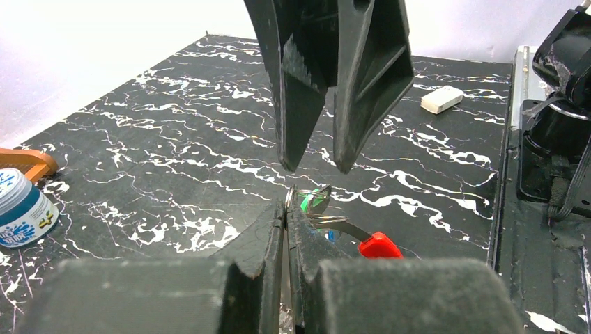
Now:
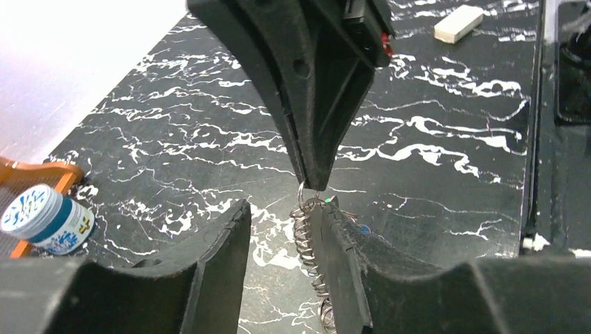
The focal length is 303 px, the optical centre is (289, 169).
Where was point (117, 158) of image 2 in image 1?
[97, 159]
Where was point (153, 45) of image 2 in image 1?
[157, 62]
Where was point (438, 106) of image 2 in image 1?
[418, 165]
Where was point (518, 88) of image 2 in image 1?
[488, 161]
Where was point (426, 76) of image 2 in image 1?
[410, 137]
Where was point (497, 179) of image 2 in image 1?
[466, 237]
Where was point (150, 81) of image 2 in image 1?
[147, 94]
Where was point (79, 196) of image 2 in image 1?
[46, 190]
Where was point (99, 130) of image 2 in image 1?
[84, 129]
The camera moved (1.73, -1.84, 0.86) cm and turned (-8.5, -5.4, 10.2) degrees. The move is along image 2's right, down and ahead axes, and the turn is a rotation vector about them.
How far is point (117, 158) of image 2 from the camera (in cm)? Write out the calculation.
In image 1: (97, 159)
Lens distortion: small
Corrected for the turn = (97, 159) rotated by (8.5, 5.4, -10.2) degrees = (131, 146)
Shift in x = 131 - 117 = 14 px
Pixels from centre = 131 - 289 = -158 px
Depth = (focal length * move right - pixels from centre * move ahead) / shift = (303 * 1.73 - (-158) * 0.86) / 14 = (524.19 - (-135.88)) / 14 = 660.07 / 14 = 47.1 cm
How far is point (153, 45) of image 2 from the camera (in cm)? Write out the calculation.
In image 1: (157, 62)
Lens distortion: small
Corrected for the turn = (157, 62) rotated by (8.5, 5.4, -10.2) degrees = (162, 38)
Shift in x = 162 - 153 = 9 px, too small to triangulate
Depth ~ 69.2 cm
